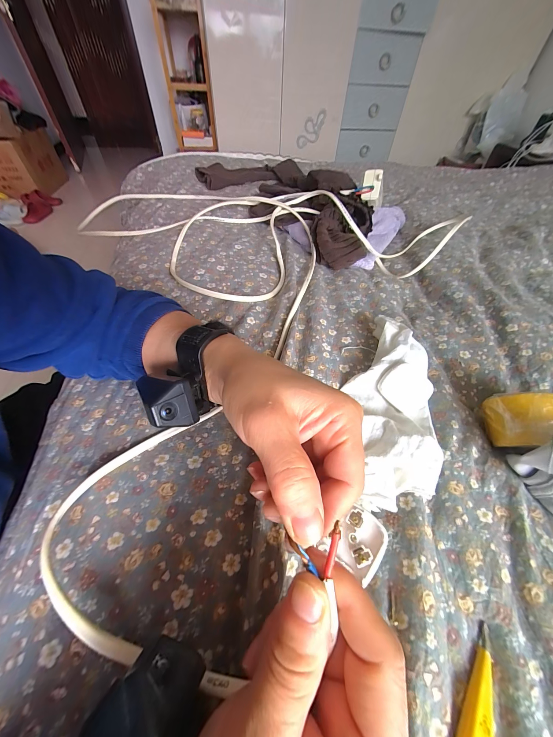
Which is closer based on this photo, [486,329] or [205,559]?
[205,559]

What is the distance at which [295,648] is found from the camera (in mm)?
98

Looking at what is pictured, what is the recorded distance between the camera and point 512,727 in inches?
5.93

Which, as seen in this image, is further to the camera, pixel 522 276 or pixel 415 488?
pixel 522 276

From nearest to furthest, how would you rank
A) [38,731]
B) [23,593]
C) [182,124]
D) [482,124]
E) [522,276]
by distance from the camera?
[38,731] < [23,593] < [522,276] < [482,124] < [182,124]

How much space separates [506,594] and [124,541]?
281mm

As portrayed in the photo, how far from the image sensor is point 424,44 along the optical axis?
4.688 feet

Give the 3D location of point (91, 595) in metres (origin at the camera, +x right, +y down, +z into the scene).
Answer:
(-0.122, 0.150, 0.169)

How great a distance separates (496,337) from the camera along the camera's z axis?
0.349 metres

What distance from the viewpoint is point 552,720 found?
15.2 centimetres

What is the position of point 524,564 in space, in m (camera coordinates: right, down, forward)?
(0.189, 0.150, 0.194)

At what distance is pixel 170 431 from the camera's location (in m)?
0.244

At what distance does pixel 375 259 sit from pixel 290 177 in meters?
0.405

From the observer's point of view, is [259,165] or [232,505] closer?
[232,505]

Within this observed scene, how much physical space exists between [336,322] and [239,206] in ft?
1.316

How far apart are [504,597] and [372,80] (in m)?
2.546

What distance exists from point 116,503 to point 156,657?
113mm

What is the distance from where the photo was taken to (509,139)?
1666 mm

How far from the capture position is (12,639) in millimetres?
163

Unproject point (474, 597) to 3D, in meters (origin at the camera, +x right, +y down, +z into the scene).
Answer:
(0.143, 0.166, 0.184)

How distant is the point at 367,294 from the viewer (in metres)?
0.414

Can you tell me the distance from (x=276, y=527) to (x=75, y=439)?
209 millimetres

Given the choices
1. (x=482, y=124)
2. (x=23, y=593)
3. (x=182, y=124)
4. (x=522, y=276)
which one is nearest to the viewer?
(x=23, y=593)
